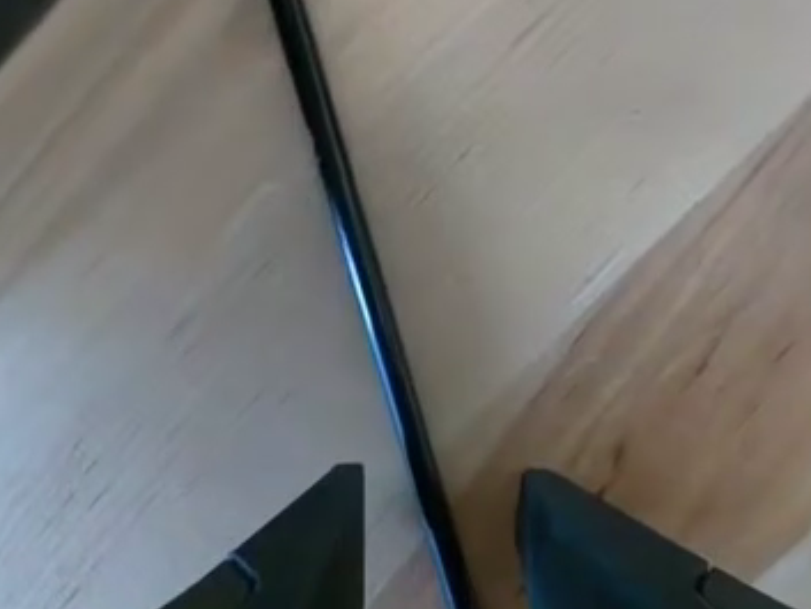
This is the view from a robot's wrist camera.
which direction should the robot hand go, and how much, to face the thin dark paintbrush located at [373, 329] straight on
left by 10 mm, then up by 27 mm

